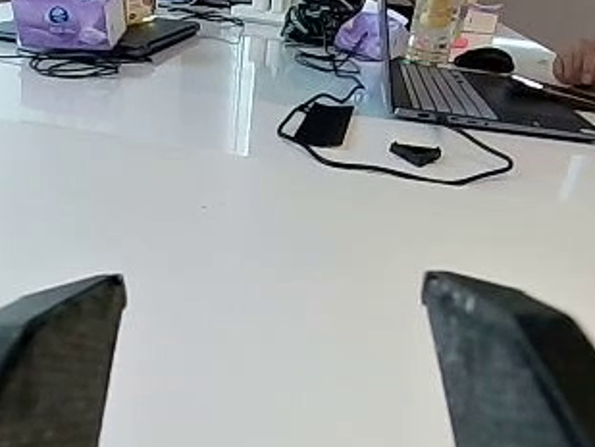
1. Quick one: how much further out is the point at 199,230 than the point at 547,349?
Approx. 288 millimetres.
2. Quick one: how much further out is the point at 420,18 than the point at 474,367?
Approx. 869 millimetres.
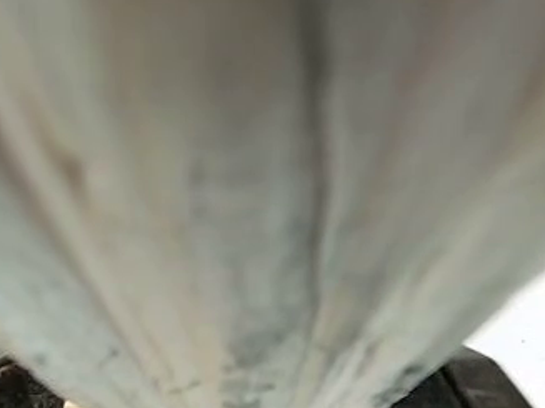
3. Quick one: how much further out is the point at 42,373 than the point at 232,29?
Approx. 22 millimetres.
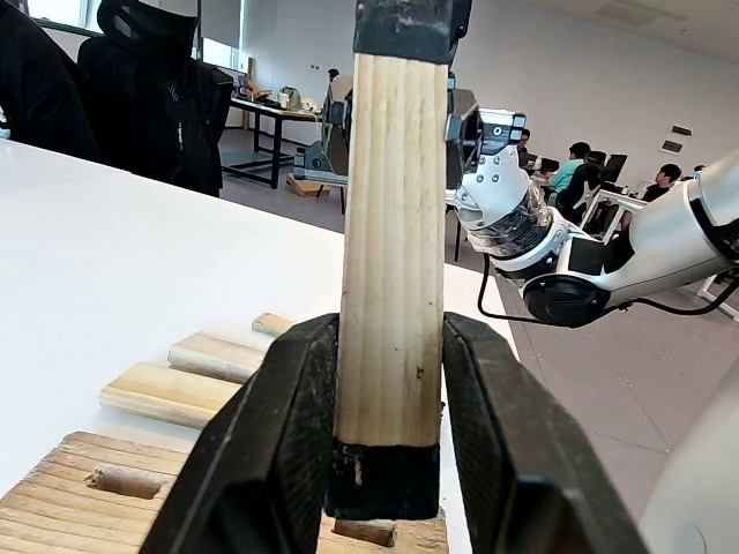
4. Quick one: how much further out is the board located at 69,508 than the leg located at 393,253?
Approx. 85 millimetres.
